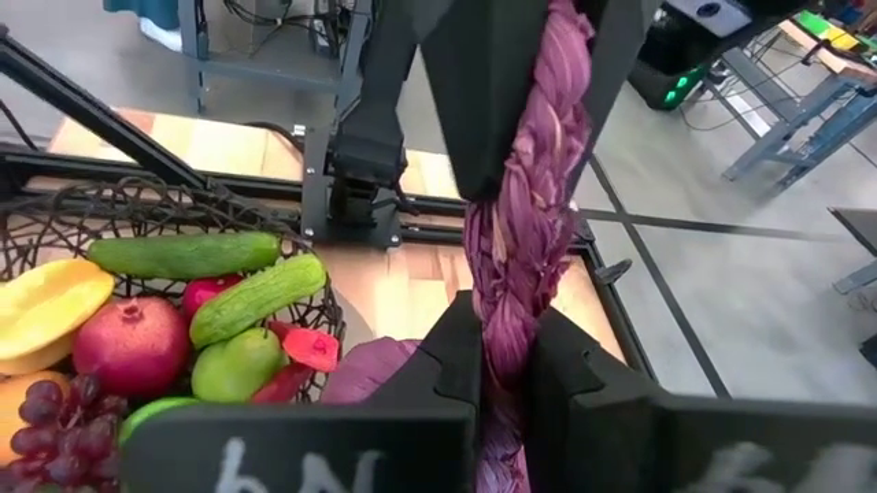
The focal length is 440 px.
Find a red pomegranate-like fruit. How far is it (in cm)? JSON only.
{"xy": [133, 341], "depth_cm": 32.7}
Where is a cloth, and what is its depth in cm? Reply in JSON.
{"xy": [521, 247], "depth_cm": 7.9}
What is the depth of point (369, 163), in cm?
46.1
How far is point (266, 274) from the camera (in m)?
0.359
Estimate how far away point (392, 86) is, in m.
0.452
